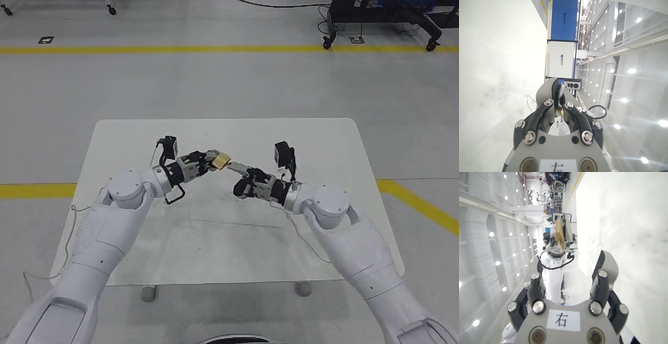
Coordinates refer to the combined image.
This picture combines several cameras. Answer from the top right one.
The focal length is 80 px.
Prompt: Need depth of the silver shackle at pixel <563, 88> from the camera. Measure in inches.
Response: Maybe 5 in.

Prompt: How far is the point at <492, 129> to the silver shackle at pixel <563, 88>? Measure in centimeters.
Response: Roughly 23 cm in a straight line.

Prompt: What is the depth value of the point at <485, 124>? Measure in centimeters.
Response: It's roughly 17 cm from the lens.

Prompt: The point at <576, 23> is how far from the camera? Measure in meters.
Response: Maybe 2.58 m.

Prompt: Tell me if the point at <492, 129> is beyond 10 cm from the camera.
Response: yes

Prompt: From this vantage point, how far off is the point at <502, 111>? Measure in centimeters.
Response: The point at <502, 111> sits about 23 cm away.

